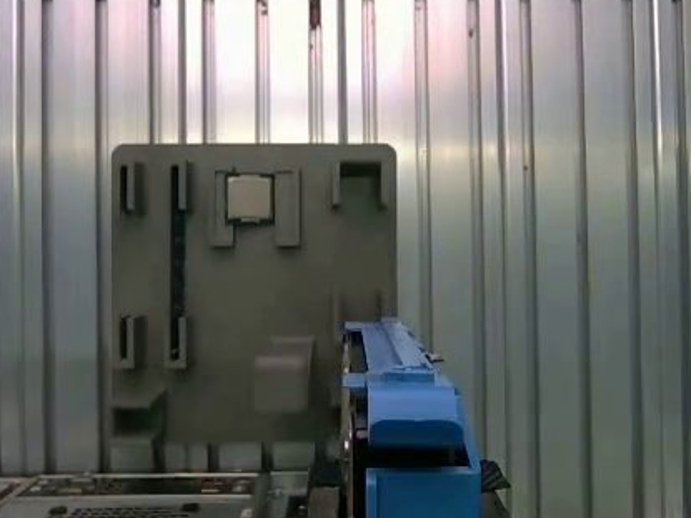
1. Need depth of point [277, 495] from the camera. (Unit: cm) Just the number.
47.2
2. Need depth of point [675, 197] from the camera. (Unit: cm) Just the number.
49.9
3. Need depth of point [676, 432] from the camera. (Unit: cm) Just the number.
50.1
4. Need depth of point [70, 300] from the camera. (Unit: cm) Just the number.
49.1
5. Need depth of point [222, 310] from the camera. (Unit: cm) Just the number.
48.5
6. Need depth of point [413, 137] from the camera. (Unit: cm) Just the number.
49.4
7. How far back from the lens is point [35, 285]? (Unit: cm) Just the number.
49.0
